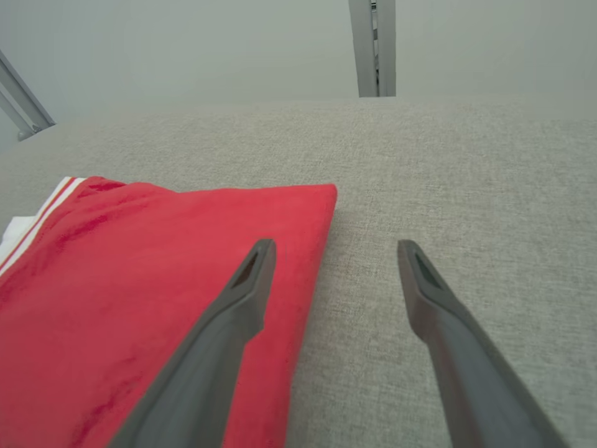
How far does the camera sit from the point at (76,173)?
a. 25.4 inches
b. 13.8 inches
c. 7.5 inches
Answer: b. 13.8 inches
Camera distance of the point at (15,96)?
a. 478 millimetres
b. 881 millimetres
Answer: b. 881 millimetres
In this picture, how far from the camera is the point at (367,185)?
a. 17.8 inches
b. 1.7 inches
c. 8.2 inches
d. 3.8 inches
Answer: c. 8.2 inches
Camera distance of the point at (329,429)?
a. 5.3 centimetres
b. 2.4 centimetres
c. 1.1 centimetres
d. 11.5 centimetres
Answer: d. 11.5 centimetres
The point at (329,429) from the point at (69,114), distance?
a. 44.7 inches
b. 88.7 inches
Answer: a. 44.7 inches
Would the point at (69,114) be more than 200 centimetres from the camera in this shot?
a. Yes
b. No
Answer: b. No
